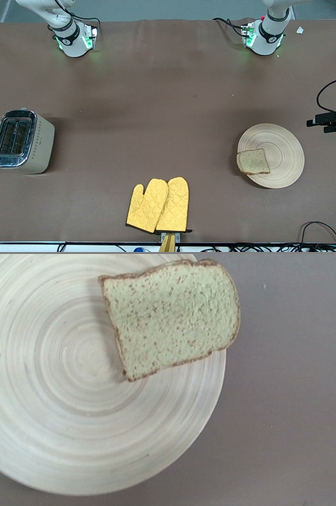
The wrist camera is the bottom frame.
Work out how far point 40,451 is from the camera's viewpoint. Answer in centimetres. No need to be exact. The camera is 40cm from point 40,451.
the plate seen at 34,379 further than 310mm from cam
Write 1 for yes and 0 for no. 1
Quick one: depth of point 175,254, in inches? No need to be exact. That's 16in.
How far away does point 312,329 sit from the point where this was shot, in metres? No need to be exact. Looks like 0.56m.
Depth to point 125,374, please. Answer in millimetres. 419mm from the camera.
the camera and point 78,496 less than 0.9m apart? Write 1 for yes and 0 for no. 1
